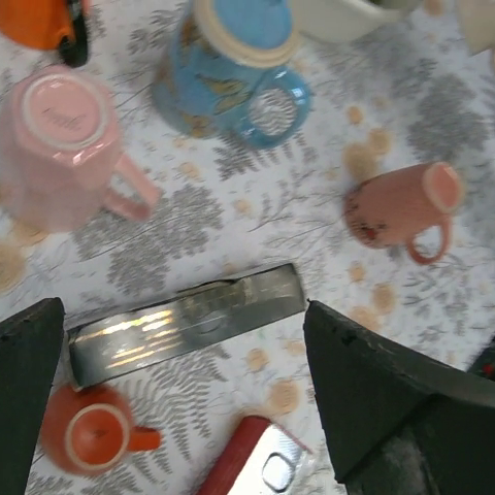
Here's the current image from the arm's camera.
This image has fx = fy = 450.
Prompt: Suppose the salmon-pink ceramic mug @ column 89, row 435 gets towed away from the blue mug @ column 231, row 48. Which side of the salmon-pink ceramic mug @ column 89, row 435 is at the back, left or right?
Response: right

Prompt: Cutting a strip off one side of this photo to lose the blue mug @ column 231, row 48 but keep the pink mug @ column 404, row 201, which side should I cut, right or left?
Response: left

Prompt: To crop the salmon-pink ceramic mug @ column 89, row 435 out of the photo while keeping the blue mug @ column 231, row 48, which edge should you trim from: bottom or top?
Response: bottom

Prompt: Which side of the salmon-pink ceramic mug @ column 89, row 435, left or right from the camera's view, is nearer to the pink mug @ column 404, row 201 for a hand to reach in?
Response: right

